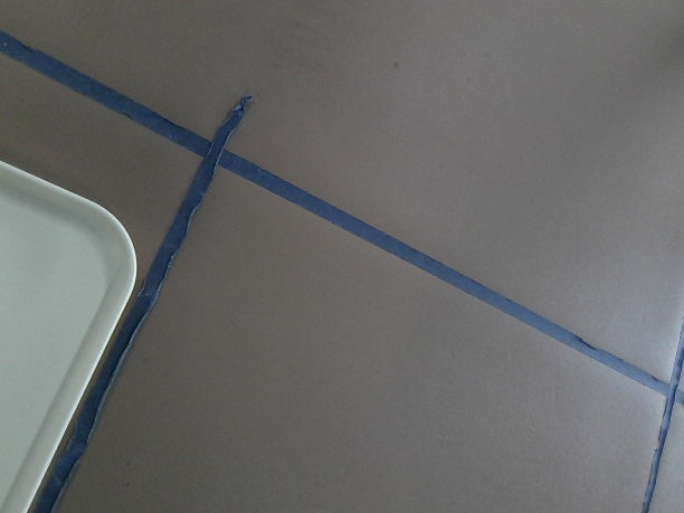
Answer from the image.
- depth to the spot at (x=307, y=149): 0.309 m
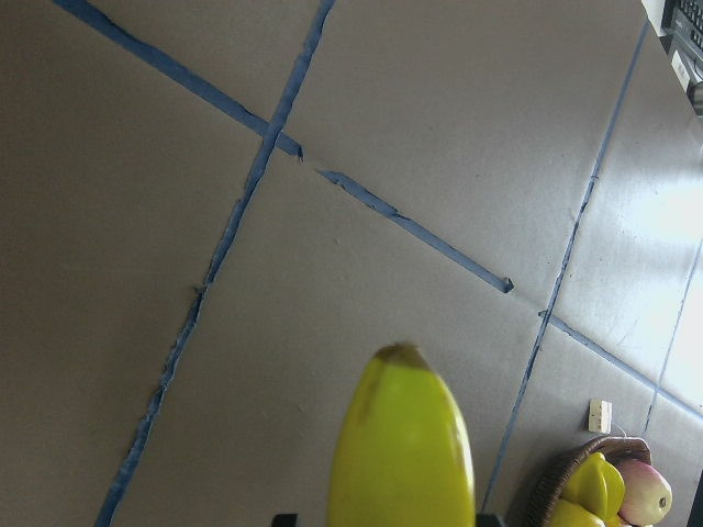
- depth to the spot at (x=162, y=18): 0.277 m
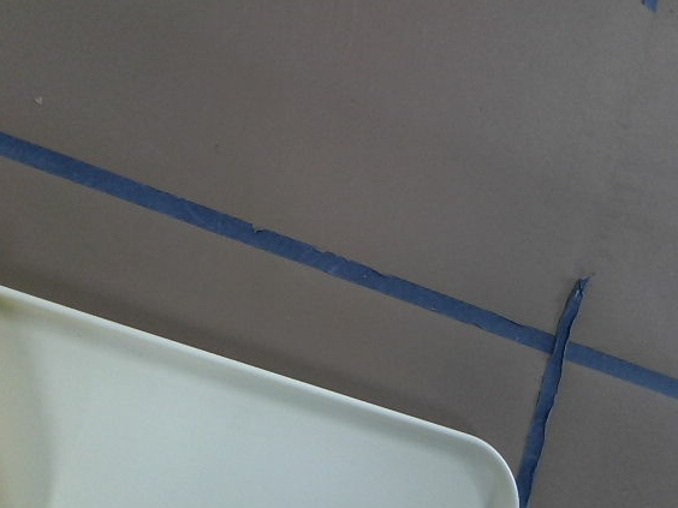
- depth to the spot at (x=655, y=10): 0.319 m
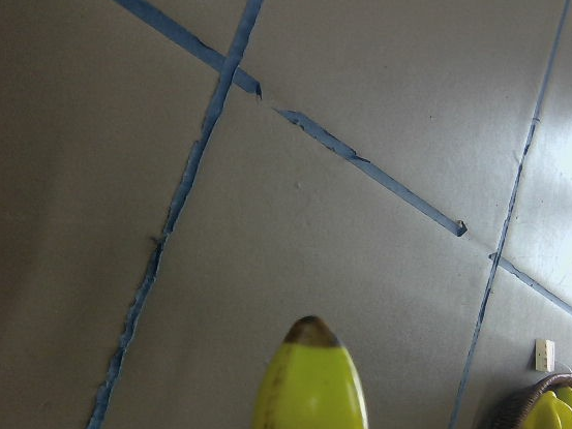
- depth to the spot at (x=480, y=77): 0.477 m
